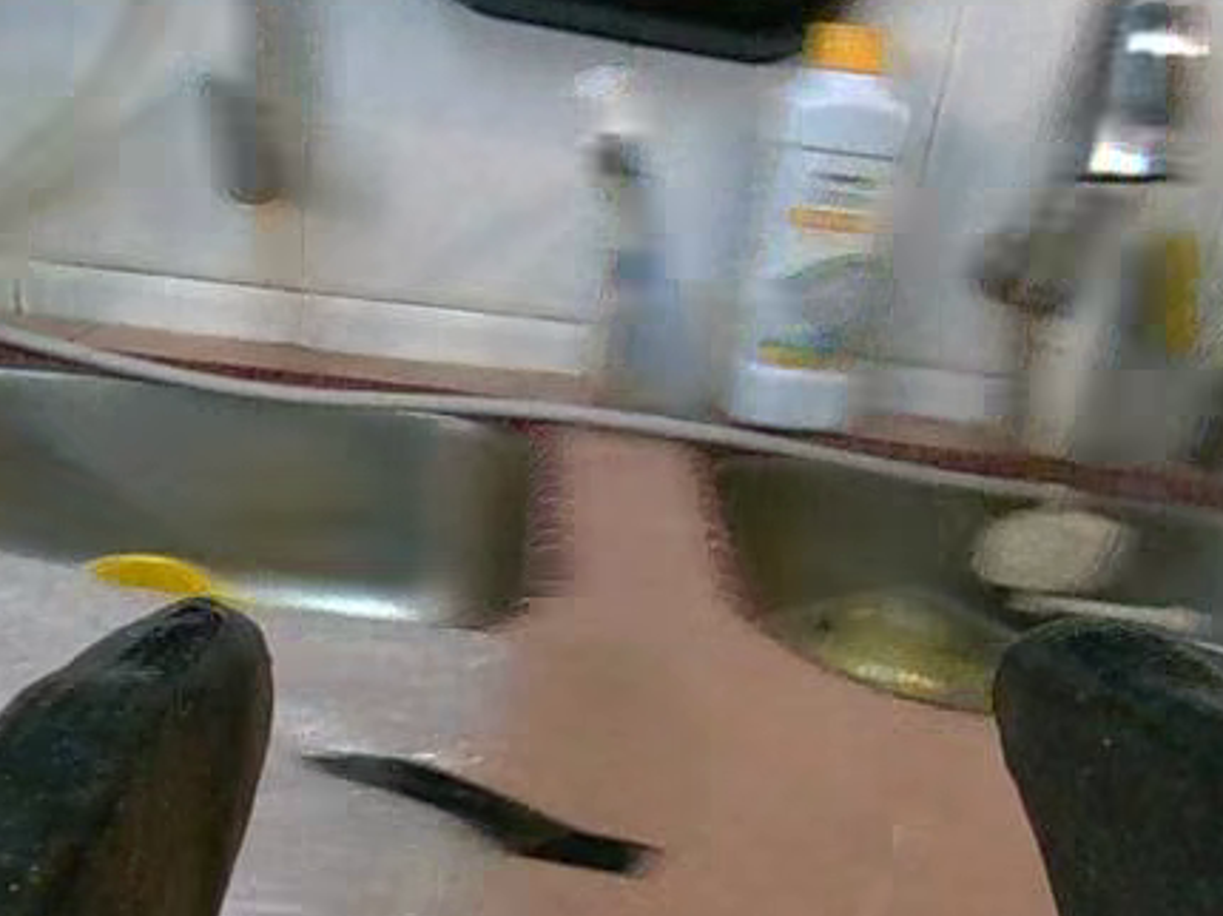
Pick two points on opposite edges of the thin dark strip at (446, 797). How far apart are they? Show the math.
True span ~ 8.9 cm
Edges: (326, 751), (639, 872)
Span in the image = sqrt((639 - 326)**2 + (872 - 751)**2) = 336 px
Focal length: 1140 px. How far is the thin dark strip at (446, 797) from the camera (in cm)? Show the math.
Distance from the camera = focal length * true span / span in the image = 1140 * 8.9 / 336 = 30.2 cm
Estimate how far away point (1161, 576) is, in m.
0.69
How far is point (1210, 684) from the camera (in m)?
0.08
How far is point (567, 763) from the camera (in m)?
0.34
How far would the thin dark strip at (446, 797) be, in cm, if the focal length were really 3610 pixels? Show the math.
Distance from the camera = focal length * true span / span in the image = 3610 * 8.9 / 336 = 95.6 cm
